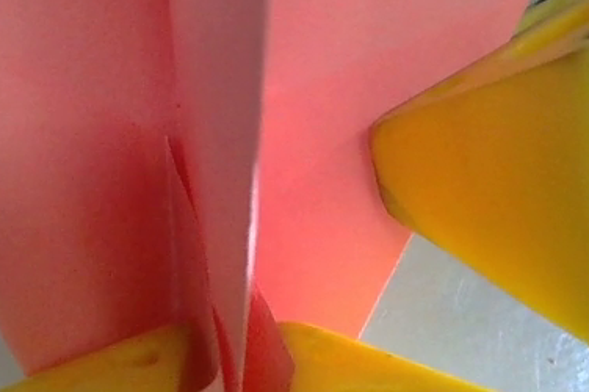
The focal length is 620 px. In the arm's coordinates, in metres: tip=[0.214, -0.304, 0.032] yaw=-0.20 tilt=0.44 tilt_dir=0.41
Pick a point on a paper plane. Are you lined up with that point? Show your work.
Paper plane: at (193, 32)
Going straight down, the gripper lands at: (235, 353)
Offset right in the image ~ -0.002 m
Offset up in the image ~ 0.049 m
Image right, in the arm's axes = (cos(yaw), sin(yaw)) = (cos(-0.20), sin(-0.20)) = (0.980, -0.199)
Image up, in the arm's axes = (-sin(yaw), cos(yaw)) = (0.199, 0.980)
Move = offset right * image right + offset up * image up = -0.002 * (0.980, -0.199) + 0.049 * (0.199, 0.980) = (0.008, 0.048) m
Goal = tip + move = (0.214, -0.304) + (0.008, 0.048) = (0.222, -0.256) m
Length of the move = sqrt(0.008**2 + 0.048**2) = 0.049 m
Lined up (within 0.02 m)? 0.049 >= 0.02, so no
